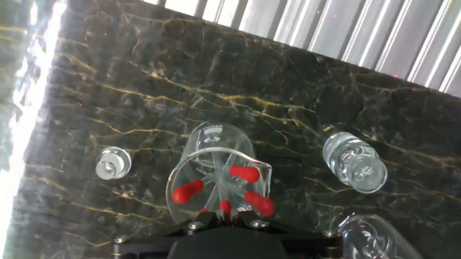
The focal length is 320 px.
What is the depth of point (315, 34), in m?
0.349
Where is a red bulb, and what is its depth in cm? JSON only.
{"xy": [247, 173], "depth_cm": 27.3}
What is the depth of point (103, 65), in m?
0.349
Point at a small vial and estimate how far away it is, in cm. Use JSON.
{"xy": [114, 162], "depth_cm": 36.5}
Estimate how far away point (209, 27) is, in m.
0.343
